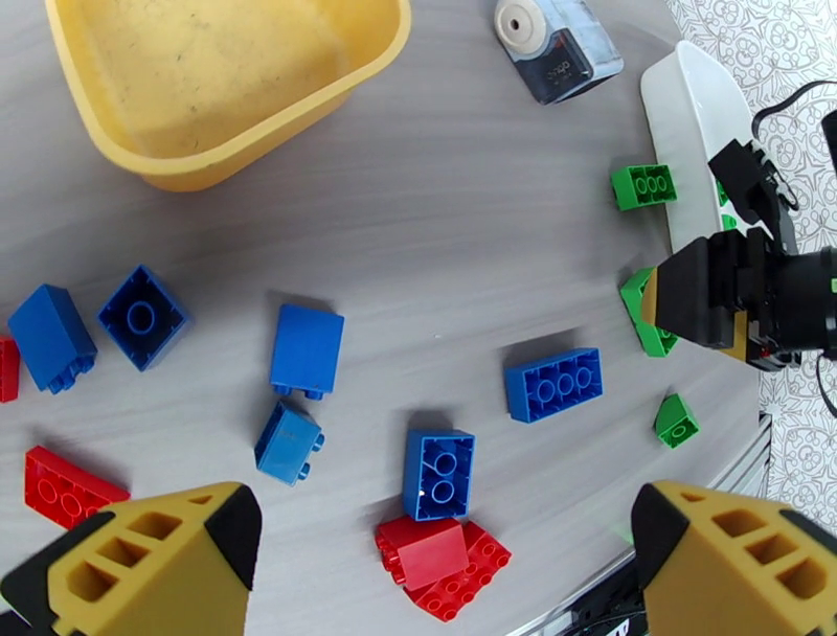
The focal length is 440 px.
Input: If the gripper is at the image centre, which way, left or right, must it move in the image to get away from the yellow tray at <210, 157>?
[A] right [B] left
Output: A
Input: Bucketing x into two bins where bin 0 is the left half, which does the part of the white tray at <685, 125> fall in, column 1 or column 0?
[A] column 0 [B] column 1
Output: B
